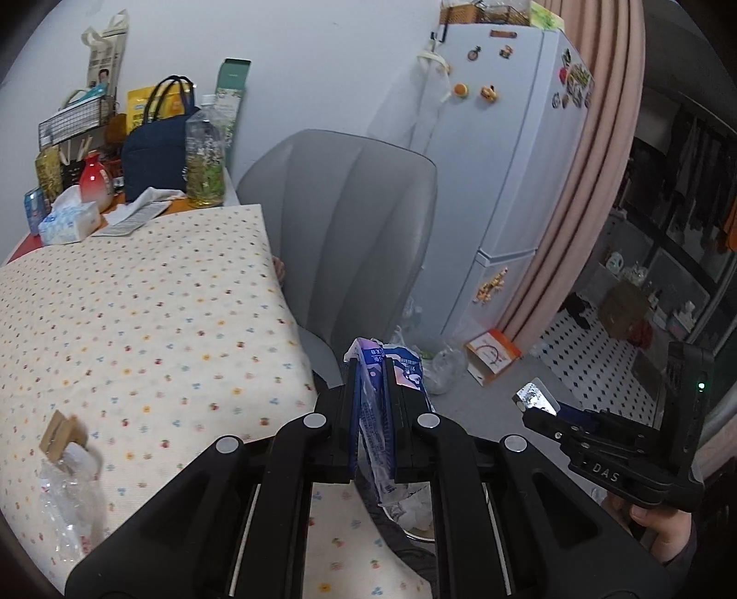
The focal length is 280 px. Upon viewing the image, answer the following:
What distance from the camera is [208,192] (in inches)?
18.80

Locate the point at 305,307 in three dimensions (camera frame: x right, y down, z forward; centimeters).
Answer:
(-15.3, 2.9, 68.4)

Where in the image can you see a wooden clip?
(57, 437)

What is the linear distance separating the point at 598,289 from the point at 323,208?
280.1 cm

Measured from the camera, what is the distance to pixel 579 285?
2163mm

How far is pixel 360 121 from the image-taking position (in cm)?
94.1

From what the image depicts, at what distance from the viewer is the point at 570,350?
153.4 cm

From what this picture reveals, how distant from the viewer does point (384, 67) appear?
2.690 feet

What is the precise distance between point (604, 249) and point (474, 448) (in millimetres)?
2984

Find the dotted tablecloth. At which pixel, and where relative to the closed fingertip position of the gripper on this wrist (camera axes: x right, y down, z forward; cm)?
(138, 323), offset (-25.6, -0.4, 10.8)

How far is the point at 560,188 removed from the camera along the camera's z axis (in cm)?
93.1

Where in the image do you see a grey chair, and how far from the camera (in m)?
(350, 221), 0.565 m

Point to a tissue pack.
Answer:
[69, 221]

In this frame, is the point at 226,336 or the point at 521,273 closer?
the point at 226,336

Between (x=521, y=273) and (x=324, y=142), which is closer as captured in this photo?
(x=324, y=142)

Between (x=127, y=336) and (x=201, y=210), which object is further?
(x=201, y=210)

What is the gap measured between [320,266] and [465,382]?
36.40 inches

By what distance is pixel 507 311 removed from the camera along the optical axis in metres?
1.339

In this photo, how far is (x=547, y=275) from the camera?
111.0cm

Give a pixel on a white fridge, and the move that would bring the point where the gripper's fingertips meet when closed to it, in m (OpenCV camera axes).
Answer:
[507,161], offset (0.439, -0.456, 0.616)

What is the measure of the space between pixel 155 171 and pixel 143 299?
0.372 meters

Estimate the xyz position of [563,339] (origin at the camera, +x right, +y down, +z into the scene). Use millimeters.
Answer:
(1355, 309, 1618)
